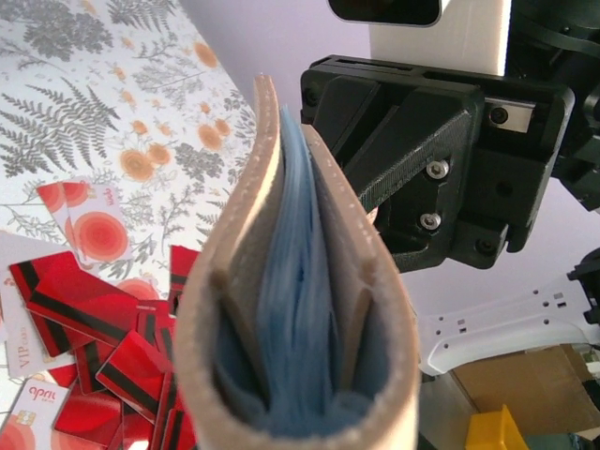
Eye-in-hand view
Query: Please tell me the depth of the surface at <442, 189> as seen from the camera. Use metres. Roughly is fine.
Result: About 0.14 m.
Query: Checking: how far is the surface at <440, 232> from my camera right now? Use metres. Roughly is fine.
Result: It's about 0.15 m away.
Query: Find the depth of the surface at <572, 239>. Use metres. Roughly is fine.
Result: Depth: 0.70 m.
